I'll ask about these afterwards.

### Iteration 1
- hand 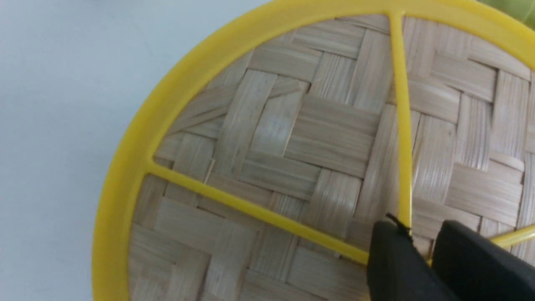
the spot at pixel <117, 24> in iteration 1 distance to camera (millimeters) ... 360

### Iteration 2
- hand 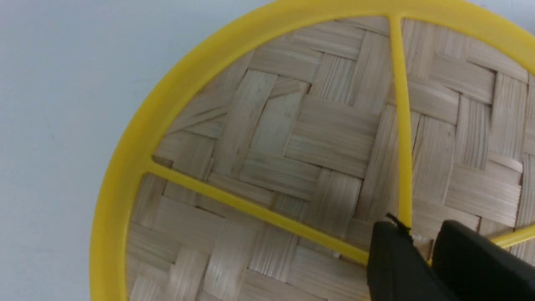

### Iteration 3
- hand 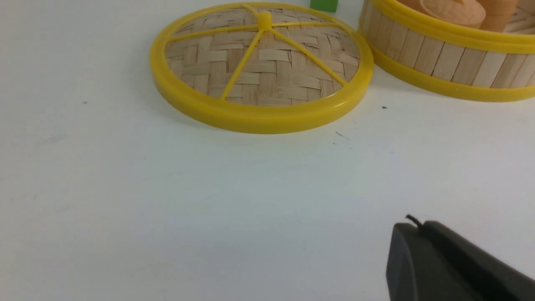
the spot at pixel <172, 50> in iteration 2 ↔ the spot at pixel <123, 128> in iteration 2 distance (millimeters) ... 68
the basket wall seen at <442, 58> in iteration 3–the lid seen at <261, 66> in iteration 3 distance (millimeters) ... 169
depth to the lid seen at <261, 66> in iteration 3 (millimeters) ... 340
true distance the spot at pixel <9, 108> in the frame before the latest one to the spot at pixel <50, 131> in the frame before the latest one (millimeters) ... 35
